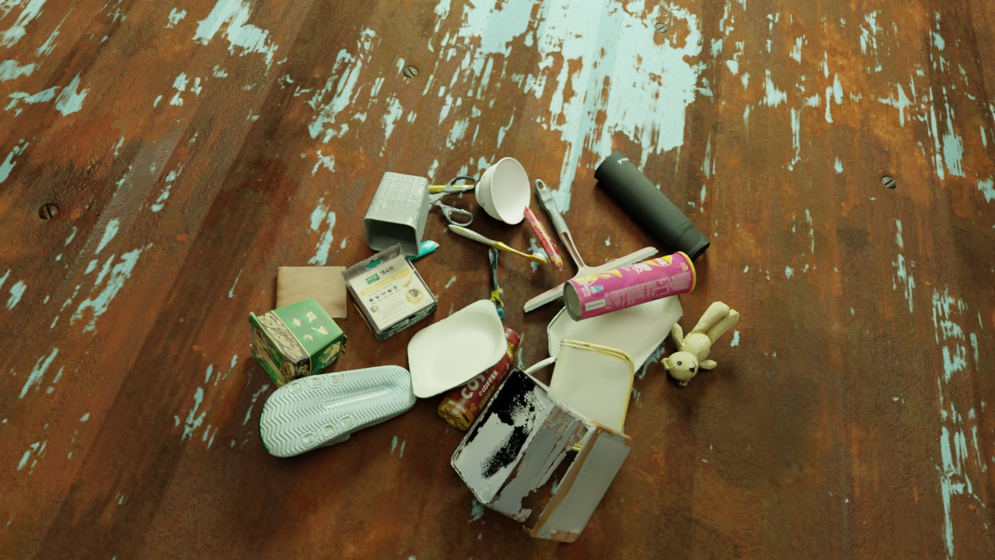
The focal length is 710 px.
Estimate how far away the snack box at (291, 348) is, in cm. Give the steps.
Opposite edges: (252, 356), (340, 327)
Real size parallel to the image plane ≈ 14.2 cm
Apparent size = √((340 - 252)² + (356 - 327)²) = 93 px
Depth = focal length × real size / apparent size = 710 × 14.2 / 93 = 108.4 cm
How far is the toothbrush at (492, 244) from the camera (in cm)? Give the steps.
Opposite edges: (448, 226), (548, 263)
Real size parallel to the image plane ≈ 18.8 cm
Apparent size = √((548 - 448)² + (263 - 226)²) = 107 px
Depth = focal length × real size / apparent size = 710 × 18.8 / 107 = 124.7 cm
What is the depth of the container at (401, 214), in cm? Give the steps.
Opposite edges: (408, 174), (408, 255)
Real size parallel to the image plane ≈ 14.0 cm
Apparent size = 255 - 174 = 81 px
Depth = focal length × real size / apparent size = 710 × 14.0 / 81 = 122.7 cm
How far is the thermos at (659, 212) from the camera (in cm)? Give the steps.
Opposite edges: (602, 160), (698, 257)
Real size parallel to the image plane ≈ 25.2 cm
Apparent size = √((698 - 602)² + (257 - 160)²) = 136 px
Depth = focal length × real size / apparent size = 710 × 25.2 / 136 = 131.6 cm
